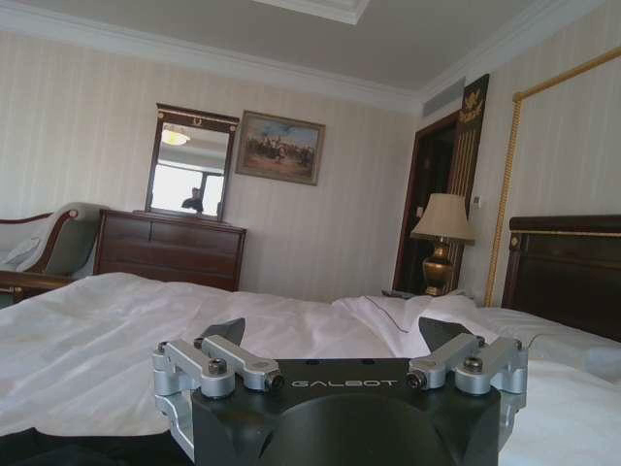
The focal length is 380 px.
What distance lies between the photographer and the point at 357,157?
3791 mm

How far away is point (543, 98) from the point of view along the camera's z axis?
217.3cm

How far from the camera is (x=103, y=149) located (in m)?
3.372

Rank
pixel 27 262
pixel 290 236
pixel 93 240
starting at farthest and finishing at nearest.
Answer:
pixel 290 236 → pixel 93 240 → pixel 27 262

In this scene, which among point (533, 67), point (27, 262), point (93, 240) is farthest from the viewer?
point (93, 240)

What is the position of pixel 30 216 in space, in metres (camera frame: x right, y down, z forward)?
(-2.437, -0.193, 3.284)

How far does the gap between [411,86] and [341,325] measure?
3087 millimetres

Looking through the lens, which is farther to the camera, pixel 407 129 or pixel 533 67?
pixel 407 129

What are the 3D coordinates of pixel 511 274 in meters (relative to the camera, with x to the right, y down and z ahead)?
(1.117, 0.201, 2.132)

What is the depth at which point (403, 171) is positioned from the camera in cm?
387.9

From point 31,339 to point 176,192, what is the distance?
9.202 ft

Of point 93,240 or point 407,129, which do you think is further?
point 407,129

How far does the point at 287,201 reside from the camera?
12.091 ft

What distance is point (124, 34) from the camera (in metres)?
3.352

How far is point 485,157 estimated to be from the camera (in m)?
2.642

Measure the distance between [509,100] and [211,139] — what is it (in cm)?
244.2

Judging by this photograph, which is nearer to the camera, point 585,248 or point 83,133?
point 585,248

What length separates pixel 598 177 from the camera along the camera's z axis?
1.754 meters

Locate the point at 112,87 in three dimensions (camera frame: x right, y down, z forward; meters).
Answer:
(-1.772, -1.333, 3.364)

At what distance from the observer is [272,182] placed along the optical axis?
3651 millimetres

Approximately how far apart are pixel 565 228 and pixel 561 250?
0.361 ft

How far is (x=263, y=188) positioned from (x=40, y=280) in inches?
87.55

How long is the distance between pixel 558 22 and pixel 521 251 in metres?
1.317
